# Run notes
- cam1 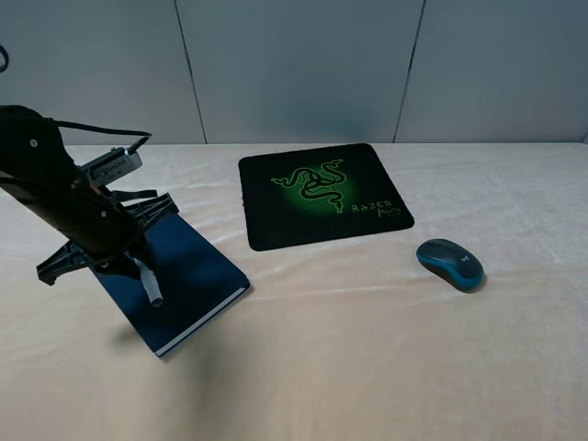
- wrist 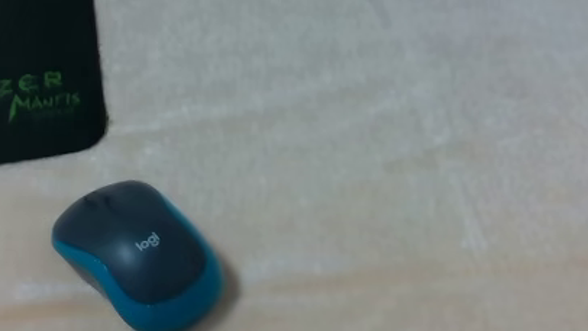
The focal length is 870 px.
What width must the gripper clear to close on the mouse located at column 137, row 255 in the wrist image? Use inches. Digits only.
2.0
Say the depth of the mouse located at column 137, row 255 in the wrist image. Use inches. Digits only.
15.6
